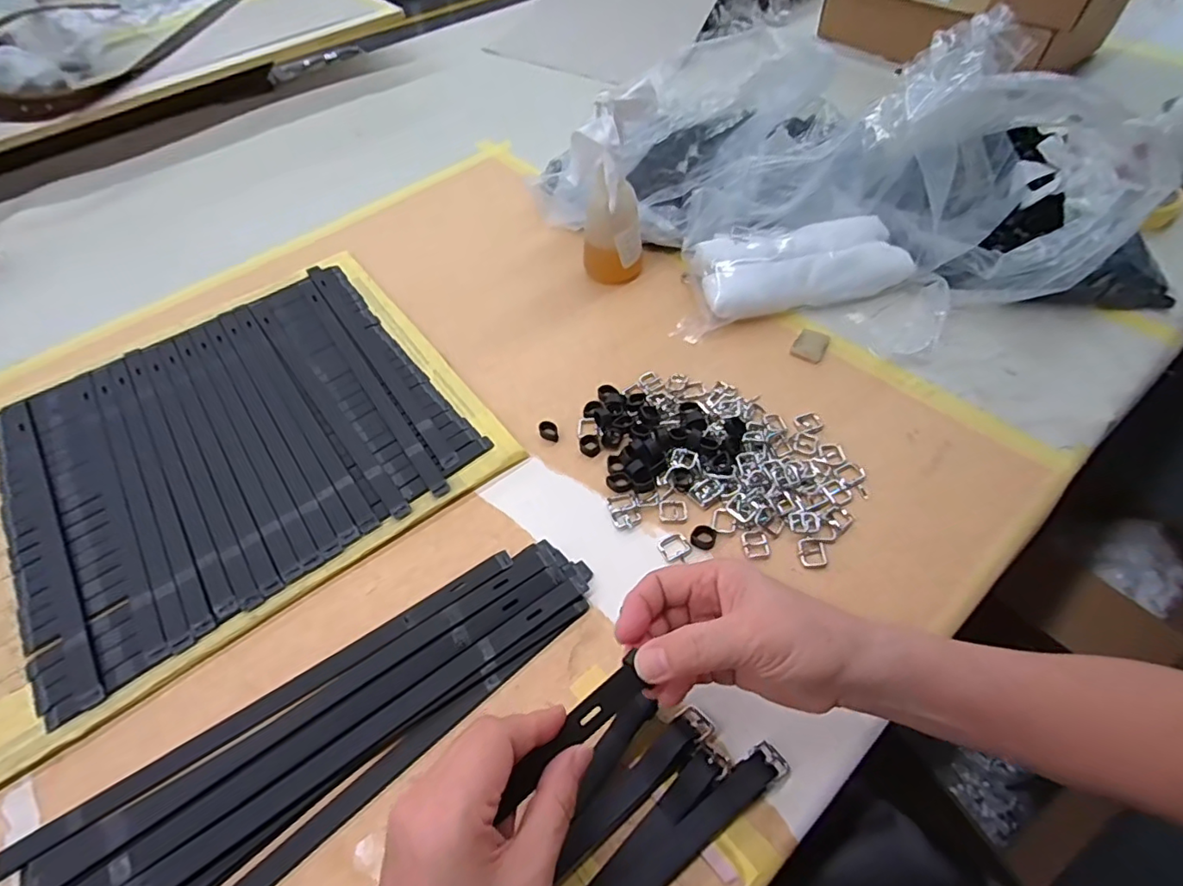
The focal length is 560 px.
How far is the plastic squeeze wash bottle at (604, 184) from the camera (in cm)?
57.7
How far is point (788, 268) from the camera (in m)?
0.556
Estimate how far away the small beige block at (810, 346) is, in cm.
53.8
